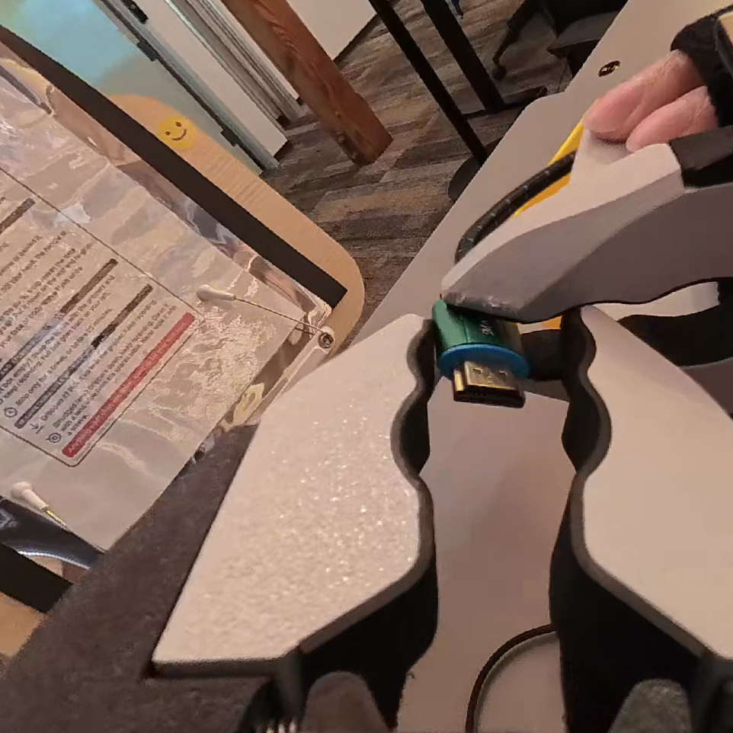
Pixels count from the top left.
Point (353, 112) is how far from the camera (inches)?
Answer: 124
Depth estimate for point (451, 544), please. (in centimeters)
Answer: 46
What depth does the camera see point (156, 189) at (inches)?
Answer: 19
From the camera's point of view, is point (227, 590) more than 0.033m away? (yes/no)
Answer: yes
